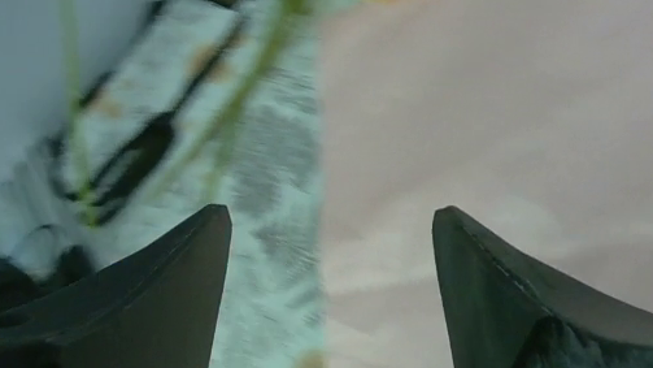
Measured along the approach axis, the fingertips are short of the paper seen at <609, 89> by 19.5 centimetres.
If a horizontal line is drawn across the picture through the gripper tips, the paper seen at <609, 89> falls above it.
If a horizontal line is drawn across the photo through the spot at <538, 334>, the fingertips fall above it.
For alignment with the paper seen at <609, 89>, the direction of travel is right.
